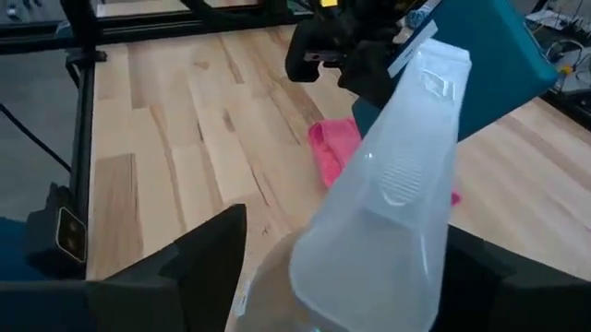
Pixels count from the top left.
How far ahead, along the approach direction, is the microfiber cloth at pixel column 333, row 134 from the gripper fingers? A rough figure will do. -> roughly 283 millimeters
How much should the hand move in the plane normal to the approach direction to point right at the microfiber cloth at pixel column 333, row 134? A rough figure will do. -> right by 40 millimeters, down by 42 millimeters
